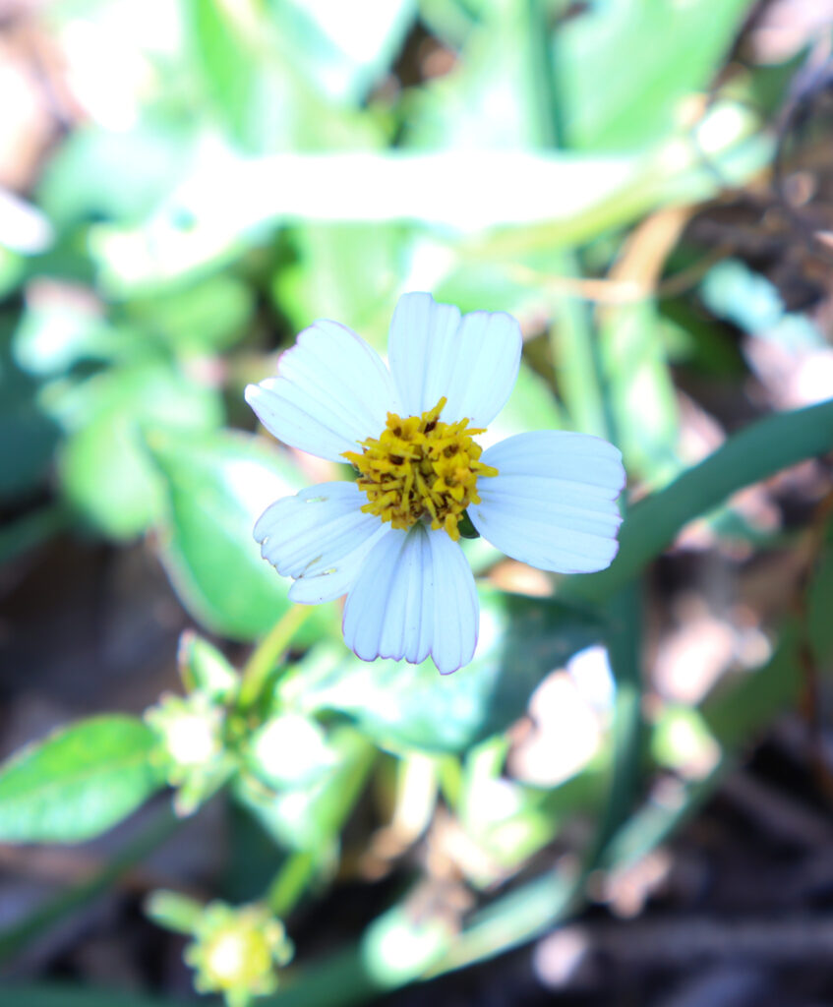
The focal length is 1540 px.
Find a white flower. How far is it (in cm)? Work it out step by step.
Pixel: (424, 477)
Edges: (303, 332), (557, 571)
Apparent size = sqrt((557 - 303)**2 + (571 - 332)**2) = 349 px
Real size ~ 2.6 cm
Depth = focal length * real size / apparent size = 1540 * 2.6 / 349 = 11.5 cm
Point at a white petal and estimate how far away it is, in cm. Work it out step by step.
Pixel: (551, 501)
Edges: (481, 478), (620, 522)
Apparent size = sqrt((620 - 481)**2 + (522 - 478)**2) = 146 px
Real size ~ 1.1 cm
Depth = focal length * real size / apparent size = 1540 * 1.1 / 146 = 11.6 cm
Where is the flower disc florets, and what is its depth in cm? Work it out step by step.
Pixel: (422, 470)
Edges: (360, 476), (495, 468)
Apparent size = sqrt((495 - 360)**2 + (476 - 468)**2) = 135 px
Real size ~ 1.0 cm
Depth = focal length * real size / apparent size = 1540 * 1.0 / 135 = 11.4 cm
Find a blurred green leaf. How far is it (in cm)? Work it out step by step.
Pixel: (463, 692)
Edges: (306, 707), (599, 628)
Apparent size = sqrt((599 - 306)**2 + (707 - 628)**2) = 303 px
Real size ~ 2.5 cm
Depth = focal length * real size / apparent size = 1540 * 2.5 / 303 = 12.7 cm
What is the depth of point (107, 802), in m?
0.13
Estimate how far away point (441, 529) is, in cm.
11.7
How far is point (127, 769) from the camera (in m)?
0.14
